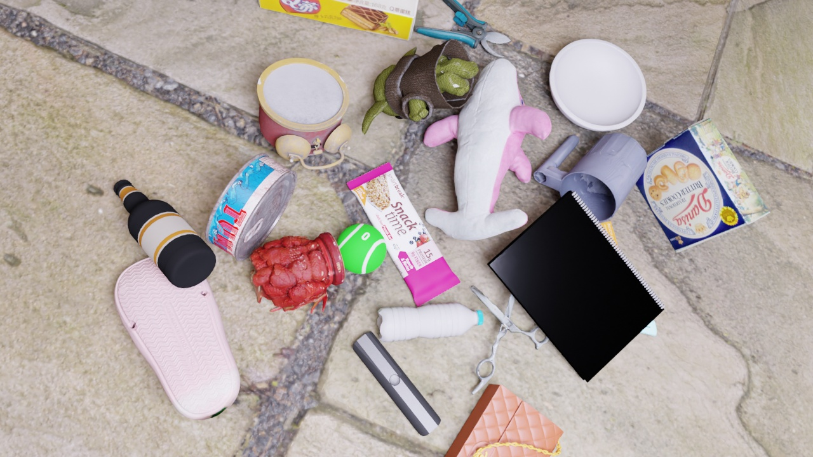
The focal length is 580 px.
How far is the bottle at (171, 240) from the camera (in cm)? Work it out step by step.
Endpoints: (116, 182), (204, 280)
Real size ≈ 16.2 cm
Size in pixels = √((204 - 116)² + (280 - 182)²) = 132 px
Depth = focal length · real size / size in pixels = 580 · 16.2 / 132 = 71.2 cm
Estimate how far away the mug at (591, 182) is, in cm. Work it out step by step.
Endpoints: (560, 144), (632, 189)
Real size ≈ 11.8 cm
Size in pixels = √((632 - 560)² + (189 - 144)²) = 85 px
Depth = focal length · real size / size in pixels = 580 · 11.8 / 85 = 80.5 cm
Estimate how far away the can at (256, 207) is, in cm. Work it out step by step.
Endpoints: (278, 162), (223, 250)
Real size ≈ 12.7 cm
Size in pixels = √((278 - 223)² + (250 - 162)²) = 104 px
Depth = focal length · real size / size in pixels = 580 · 12.7 / 104 = 70.8 cm
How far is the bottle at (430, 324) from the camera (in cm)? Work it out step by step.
Endpoints: (377, 325), (483, 318)
Real size ≈ 13.8 cm
Size in pixels = √((483 - 377)² + (325 - 318)²) = 106 px
Depth = focal length · real size / size in pixels = 580 · 13.8 / 106 = 75.5 cm
